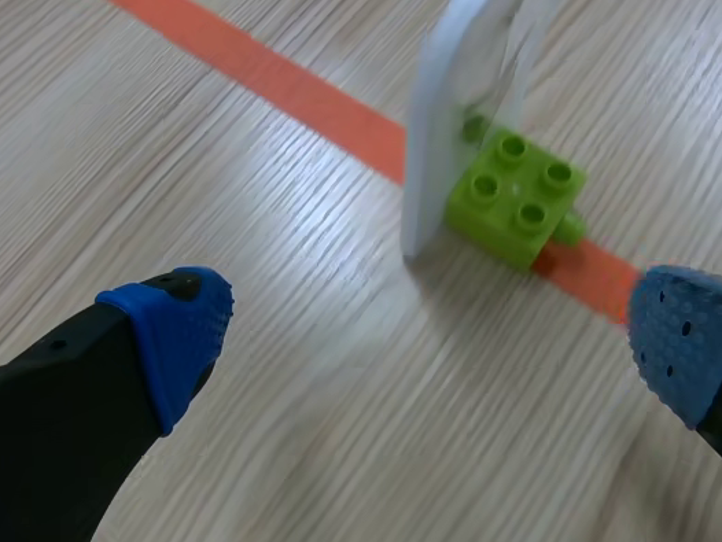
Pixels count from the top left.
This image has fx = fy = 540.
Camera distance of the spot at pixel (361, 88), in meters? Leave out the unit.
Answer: 0.206
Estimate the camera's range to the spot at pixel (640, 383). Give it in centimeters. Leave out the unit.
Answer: 16.0
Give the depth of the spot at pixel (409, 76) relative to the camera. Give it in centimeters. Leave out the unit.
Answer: 20.6
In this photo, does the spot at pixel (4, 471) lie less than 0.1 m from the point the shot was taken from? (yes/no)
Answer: yes
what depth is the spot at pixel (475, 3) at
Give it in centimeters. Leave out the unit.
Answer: 9.9
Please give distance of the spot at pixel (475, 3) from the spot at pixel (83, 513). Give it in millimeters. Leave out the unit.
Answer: 108
